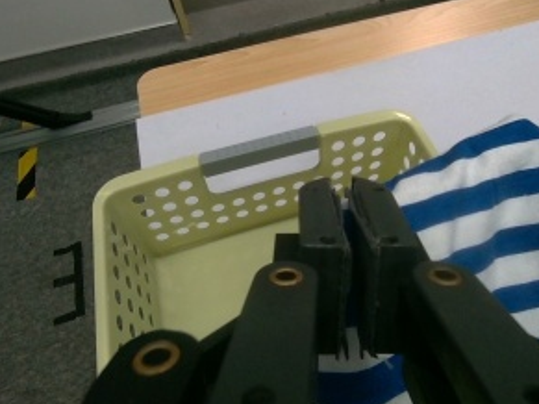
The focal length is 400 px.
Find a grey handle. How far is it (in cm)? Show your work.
Location: (223, 160)
Edges: (201, 166), (319, 136)
Size in pixels = √((319 − 201)² + (166 − 136)²) = 122 px
Actual size ≈ 7.9 cm
Distance from the camera = focal length × actual size ÷ size in pixels = 400 × 7.9 ÷ 122 = 25.9 cm
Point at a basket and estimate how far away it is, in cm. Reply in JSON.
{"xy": [184, 232], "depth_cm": 29.6}
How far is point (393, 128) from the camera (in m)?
0.276
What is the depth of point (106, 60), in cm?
132.8
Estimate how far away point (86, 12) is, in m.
1.244
